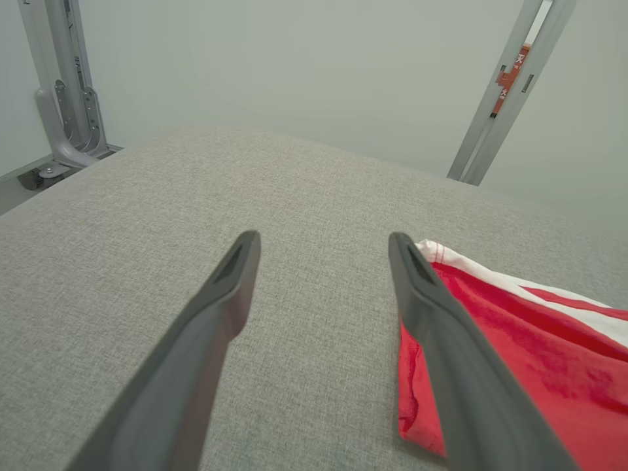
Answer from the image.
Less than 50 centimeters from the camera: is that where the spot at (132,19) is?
no

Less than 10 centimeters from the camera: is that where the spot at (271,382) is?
no

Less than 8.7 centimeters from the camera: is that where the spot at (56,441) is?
no

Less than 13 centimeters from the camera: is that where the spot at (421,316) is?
yes

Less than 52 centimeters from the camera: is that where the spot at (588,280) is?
yes

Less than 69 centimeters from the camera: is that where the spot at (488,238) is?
yes

